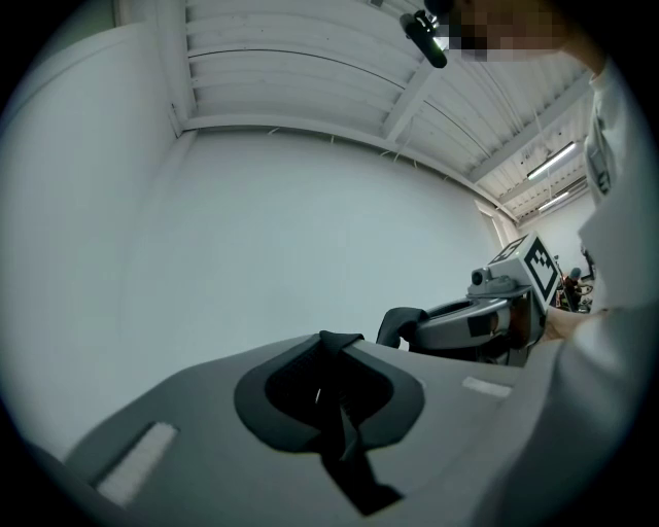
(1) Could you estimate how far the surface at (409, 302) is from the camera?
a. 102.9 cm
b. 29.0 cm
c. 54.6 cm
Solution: a.
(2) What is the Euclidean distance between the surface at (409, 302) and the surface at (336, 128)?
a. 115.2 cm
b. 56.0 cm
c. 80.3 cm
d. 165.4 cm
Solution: d.
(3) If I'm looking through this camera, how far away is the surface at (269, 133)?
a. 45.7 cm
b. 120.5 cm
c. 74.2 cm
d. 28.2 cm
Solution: b.
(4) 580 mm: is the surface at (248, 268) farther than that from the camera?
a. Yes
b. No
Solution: a.
